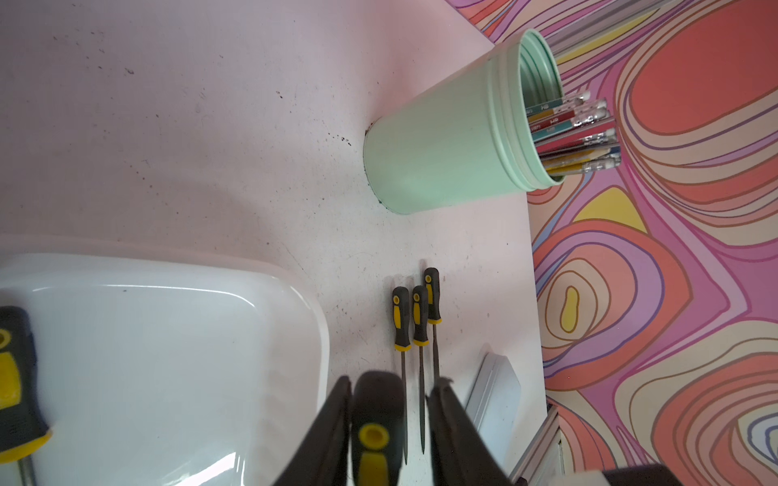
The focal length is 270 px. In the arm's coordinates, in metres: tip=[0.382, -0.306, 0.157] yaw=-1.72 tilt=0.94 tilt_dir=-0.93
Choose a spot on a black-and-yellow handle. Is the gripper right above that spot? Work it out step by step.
Black-and-yellow handle: at (374, 411)
Going straight down, the gripper lands at: (255, 336)
Gap right in the image ≈ -0.020 m (measured in the arm's xy plane; from this camera angle, the point appears right of the landing spot)
Gap up in the image ≈ 0.004 m
Image right, in the arm's axes = (cos(yaw), sin(yaw)) = (cos(-1.72), sin(-1.72)) = (-0.149, -0.989)
Image up, in the arm's axes = (-sin(yaw), cos(yaw)) = (0.989, -0.149)
Move = gap right × image right + gap up × image up = -0.020 × (-0.149, -0.989) + 0.004 × (0.989, -0.149) = (0.007, 0.019) m
Goal = tip + move = (0.382, -0.306) + (0.007, 0.019) = (0.389, -0.287) m
Distance to move = √(0.007² + 0.019²) = 0.02025 m
Lined up (within 0.02 m)? 0.02025 ≥ 0.02, so no
